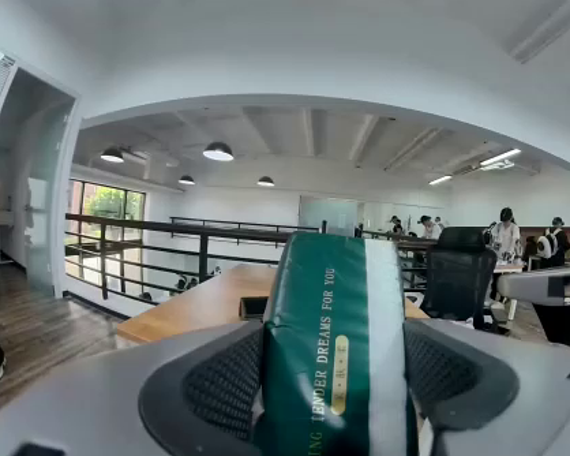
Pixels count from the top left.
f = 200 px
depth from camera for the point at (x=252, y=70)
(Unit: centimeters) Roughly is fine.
165 centimeters.
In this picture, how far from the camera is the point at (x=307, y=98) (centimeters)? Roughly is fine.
160 centimeters.
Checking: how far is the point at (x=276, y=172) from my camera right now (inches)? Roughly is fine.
267 inches.
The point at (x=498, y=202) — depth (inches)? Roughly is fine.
143 inches.
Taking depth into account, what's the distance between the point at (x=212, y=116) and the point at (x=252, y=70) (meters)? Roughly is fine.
3.88 meters.
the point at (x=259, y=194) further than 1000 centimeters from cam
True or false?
False.
